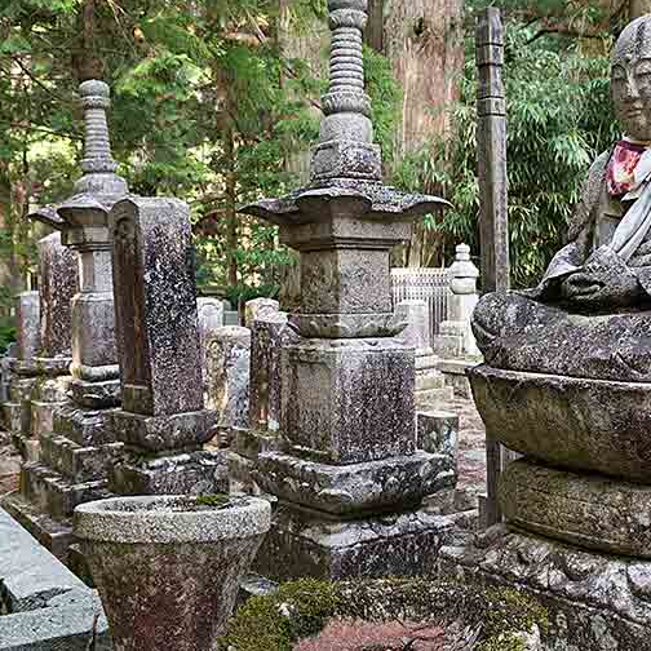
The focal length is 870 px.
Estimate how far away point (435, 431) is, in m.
5.562
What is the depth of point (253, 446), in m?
5.867
